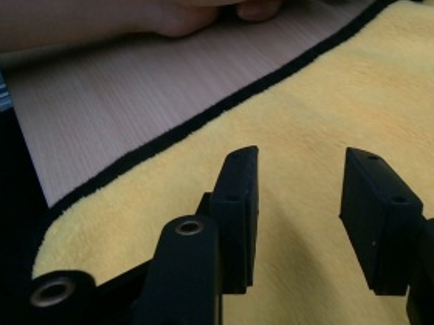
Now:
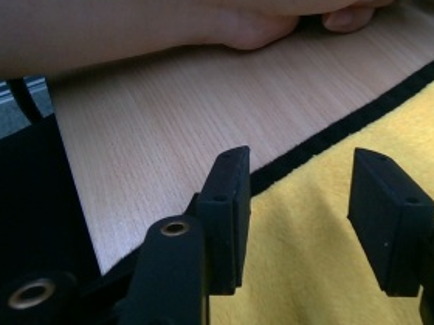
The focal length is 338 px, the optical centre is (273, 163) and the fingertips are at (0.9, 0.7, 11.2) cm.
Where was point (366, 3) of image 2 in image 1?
out of view
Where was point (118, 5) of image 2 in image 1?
out of view
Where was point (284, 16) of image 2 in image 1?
[199, 6]
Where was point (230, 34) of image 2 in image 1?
[156, 22]
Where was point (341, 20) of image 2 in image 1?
[251, 11]
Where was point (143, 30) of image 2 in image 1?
[82, 19]
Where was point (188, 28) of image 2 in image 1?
[118, 17]
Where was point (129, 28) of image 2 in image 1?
[69, 18]
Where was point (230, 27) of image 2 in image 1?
[155, 16]
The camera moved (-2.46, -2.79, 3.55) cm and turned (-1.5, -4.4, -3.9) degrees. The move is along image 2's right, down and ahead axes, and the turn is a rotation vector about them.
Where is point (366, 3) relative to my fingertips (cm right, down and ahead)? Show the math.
Same point in image 1: out of view, so can't triangulate
Depth: about 16.4 cm
Right of the camera = (x - centre x) * depth / focal length = (366 - 273) * 16.4 / 338 = 4.5 cm
Down from the camera = (y - centre y) * depth / focal length = (3 - 163) * 16.4 / 338 = -7.8 cm
From the fingertips = (right, down, depth) - fingertips = (4.5, -7.8, 16.4) - (0.9, 0.7, 11.2) = (3.6, -8.5, 5.2) cm
Between the fingers? no
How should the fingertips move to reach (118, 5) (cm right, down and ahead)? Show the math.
Same point in image 1: out of view, so can't triangulate
Depth: about 12.9 cm
Right of the camera = (x - centre x) * depth / focal length = (118 - 273) * 12.9 / 338 = -5.9 cm
Down from the camera = (y - centre y) * depth / focal length = (5 - 163) * 12.9 / 338 = -6.0 cm
From the fingertips = (right, down, depth) - fingertips = (-5.9, -6.0, 12.9) - (0.9, 0.7, 11.2) = (-6.8, -6.7, 1.7) cm
Between the fingers? no
